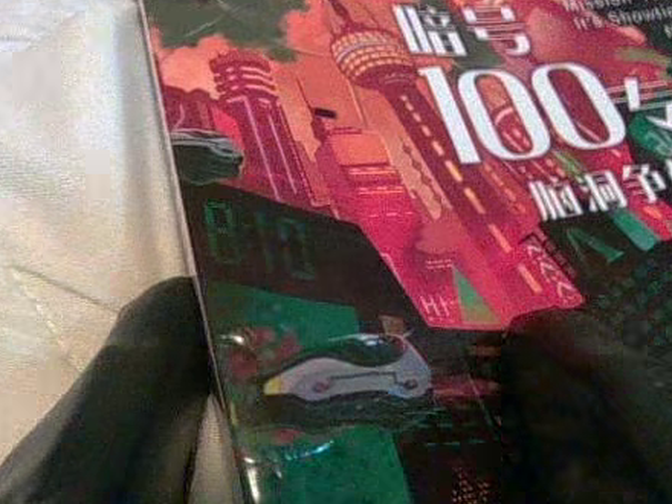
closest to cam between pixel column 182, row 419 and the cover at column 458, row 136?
pixel column 182, row 419

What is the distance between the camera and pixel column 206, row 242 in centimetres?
about 9.9cm

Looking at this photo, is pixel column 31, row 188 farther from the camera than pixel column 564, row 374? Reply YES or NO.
YES

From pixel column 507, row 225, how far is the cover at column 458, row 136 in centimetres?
about 2.1cm

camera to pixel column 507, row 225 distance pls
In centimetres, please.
about 11.8cm

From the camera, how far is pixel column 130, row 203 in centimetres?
about 10.7cm

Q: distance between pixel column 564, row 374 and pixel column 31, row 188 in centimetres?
about 9.0cm

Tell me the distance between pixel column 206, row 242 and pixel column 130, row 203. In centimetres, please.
about 1.8cm

